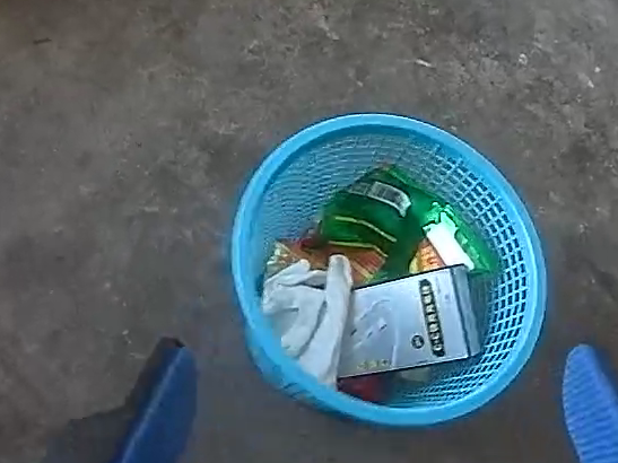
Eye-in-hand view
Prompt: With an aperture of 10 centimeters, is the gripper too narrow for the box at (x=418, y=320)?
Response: No.

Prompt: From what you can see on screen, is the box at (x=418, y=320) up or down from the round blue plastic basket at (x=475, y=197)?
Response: Down.

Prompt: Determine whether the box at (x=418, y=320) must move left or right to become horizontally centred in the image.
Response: Left.

